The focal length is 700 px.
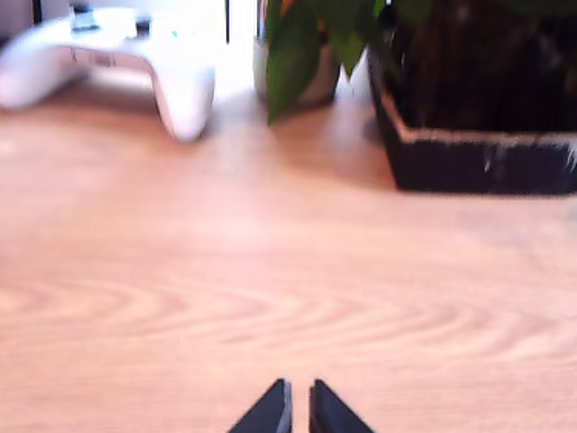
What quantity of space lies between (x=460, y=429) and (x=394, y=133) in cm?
19.0

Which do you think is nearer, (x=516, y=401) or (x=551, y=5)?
(x=516, y=401)

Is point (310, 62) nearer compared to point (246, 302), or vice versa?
point (246, 302)

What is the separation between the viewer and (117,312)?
0.333 m

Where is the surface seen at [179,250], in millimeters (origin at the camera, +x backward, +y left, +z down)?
(-373, 58, 18)

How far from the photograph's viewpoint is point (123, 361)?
12.13 inches

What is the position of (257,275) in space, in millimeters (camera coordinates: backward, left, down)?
(-359, 16, 30)

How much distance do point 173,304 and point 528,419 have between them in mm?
169

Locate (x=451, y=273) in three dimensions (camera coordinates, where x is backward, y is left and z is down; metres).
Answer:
(-0.366, -0.086, 0.030)

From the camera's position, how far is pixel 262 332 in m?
0.326

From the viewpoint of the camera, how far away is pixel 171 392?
0.294m

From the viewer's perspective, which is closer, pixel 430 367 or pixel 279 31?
pixel 430 367

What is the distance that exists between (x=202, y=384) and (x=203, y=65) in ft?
0.804

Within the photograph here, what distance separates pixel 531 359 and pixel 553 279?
0.209 feet

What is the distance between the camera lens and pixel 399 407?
11.52 inches

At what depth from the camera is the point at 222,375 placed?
0.995 feet

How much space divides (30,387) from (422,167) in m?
0.244

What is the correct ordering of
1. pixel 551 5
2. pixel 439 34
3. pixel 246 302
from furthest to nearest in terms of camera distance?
pixel 439 34, pixel 551 5, pixel 246 302

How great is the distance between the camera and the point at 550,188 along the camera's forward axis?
0.425 metres

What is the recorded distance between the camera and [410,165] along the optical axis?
41.3cm

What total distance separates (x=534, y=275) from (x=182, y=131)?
235 mm

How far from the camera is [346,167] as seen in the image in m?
0.450

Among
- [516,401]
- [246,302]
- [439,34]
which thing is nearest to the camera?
[516,401]
